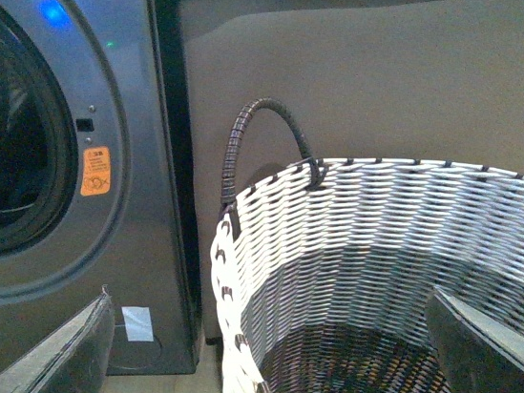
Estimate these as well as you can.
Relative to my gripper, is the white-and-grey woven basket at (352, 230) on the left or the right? right
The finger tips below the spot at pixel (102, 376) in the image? no
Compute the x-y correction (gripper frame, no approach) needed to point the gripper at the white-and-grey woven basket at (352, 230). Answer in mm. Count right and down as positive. (127, 155)
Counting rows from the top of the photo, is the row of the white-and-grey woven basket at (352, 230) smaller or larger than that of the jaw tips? smaller
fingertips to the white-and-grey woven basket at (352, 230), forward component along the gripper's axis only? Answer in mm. 280
